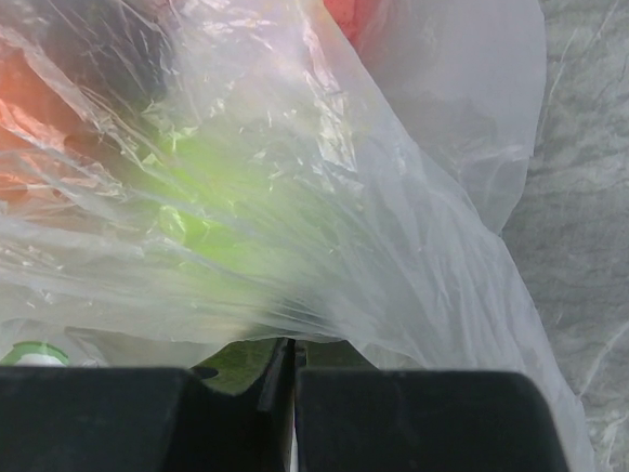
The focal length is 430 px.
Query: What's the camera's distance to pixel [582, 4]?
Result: about 0.181 meters
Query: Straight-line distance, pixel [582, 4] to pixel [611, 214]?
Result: about 0.092 meters
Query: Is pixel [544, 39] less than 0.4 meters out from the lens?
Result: yes
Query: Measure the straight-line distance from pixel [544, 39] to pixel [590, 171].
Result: about 0.062 meters
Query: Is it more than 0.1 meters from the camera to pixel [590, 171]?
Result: yes
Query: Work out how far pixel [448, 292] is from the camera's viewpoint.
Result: about 0.181 meters
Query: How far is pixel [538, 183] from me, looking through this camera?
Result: about 0.195 meters
